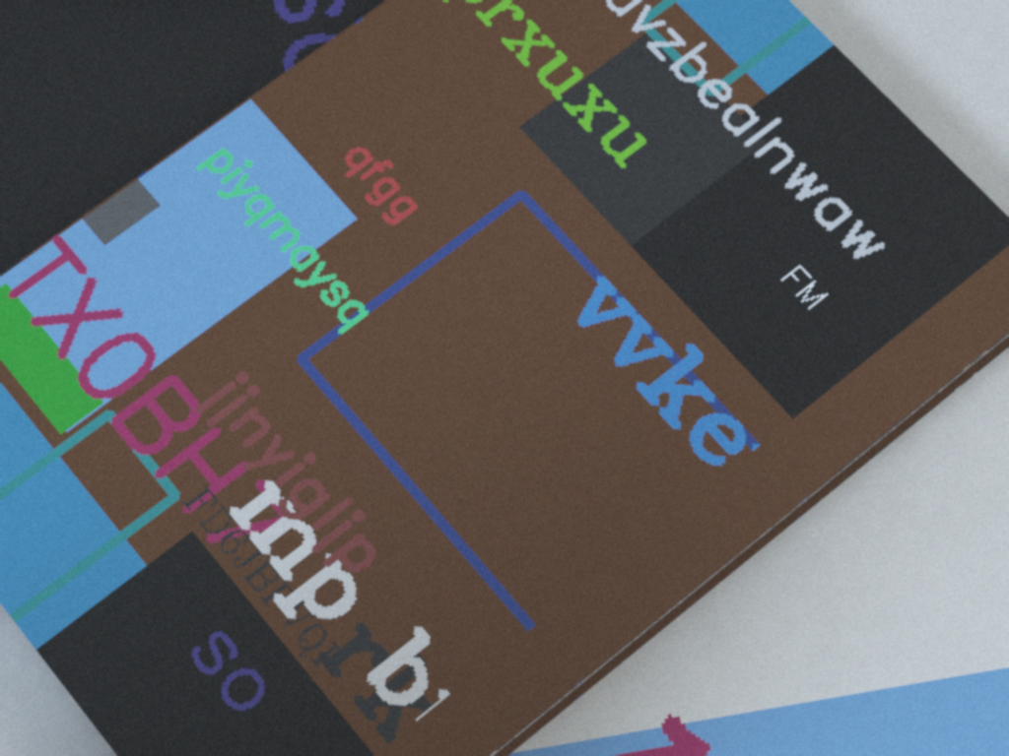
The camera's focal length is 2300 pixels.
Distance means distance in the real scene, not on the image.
<question>Say how far the point at <831, 608> is from the point at <336, 29>.</question>
<answer>152 millimeters</answer>
<question>Say how far the point at <454, 551> is from the point at <449, 611>.</question>
<answer>11 millimeters</answer>
<question>Say how far the point at <692, 361> is from the point at <602, 640>.</question>
<answer>55 millimeters</answer>
<question>Is distance camera to the point at <692, 361> smaller than 200 millimeters? Yes or no?</question>
<answer>no</answer>
<question>what is distance of the point at <449, 611> to the camera</question>
<answer>403 millimeters</answer>
<question>Distance of the point at <454, 551> from the lens?</question>
<answer>407 millimeters</answer>
<question>Looking at this photo, what's the depth of the point at <336, 29>?</question>
<answer>461 millimeters</answer>
